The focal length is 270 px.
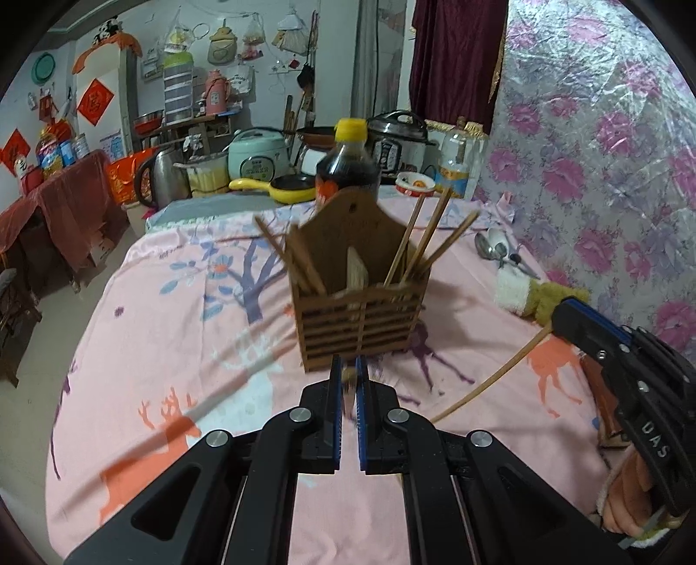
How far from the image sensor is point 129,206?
1.339 m

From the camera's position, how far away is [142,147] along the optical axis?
1.453 meters

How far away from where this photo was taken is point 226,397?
11.08 inches

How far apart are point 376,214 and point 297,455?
259mm

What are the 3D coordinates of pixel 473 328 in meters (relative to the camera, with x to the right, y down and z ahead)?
(0.193, 0.050, 0.383)

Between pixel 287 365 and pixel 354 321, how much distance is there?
0.357 ft

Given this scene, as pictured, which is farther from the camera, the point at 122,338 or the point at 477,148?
the point at 477,148

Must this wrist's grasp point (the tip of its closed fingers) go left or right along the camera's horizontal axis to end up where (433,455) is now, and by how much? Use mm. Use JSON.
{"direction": "right", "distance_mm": 23}

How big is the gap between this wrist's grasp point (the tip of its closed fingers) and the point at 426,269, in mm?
177

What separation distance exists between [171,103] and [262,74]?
803 millimetres

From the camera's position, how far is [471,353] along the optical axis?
35.2cm

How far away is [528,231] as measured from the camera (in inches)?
23.60

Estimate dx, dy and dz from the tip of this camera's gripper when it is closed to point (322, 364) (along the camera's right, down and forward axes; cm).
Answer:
(-3.3, 4.9, 19.0)

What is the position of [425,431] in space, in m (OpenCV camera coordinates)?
(0.023, 0.041, 0.071)

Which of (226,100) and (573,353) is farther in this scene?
(226,100)

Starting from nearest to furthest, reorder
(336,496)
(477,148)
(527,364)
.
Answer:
(336,496) → (527,364) → (477,148)

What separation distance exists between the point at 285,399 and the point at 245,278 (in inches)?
9.40

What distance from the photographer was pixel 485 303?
0.412 metres

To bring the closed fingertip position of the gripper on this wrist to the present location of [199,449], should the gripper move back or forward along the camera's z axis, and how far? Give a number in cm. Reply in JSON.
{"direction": "back", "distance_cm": 7.2}

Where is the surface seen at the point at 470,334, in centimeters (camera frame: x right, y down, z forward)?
(18.4, 5.8, 37.5)

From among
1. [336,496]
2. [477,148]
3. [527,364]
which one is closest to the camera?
[336,496]

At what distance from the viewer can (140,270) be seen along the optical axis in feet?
1.442

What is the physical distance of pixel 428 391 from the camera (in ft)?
1.013

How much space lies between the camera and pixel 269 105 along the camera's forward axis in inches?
71.07

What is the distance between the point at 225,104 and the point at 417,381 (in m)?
2.175

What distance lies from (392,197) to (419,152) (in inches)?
13.10

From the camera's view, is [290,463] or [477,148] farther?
[477,148]
